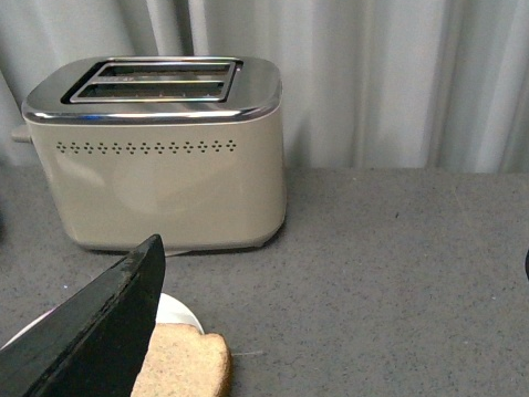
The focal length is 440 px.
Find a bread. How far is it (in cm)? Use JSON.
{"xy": [180, 367], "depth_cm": 34.6}
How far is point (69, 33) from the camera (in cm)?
54.3
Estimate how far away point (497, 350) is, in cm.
38.8
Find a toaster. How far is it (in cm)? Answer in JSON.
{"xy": [155, 155], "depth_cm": 41.3}
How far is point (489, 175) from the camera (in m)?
0.633
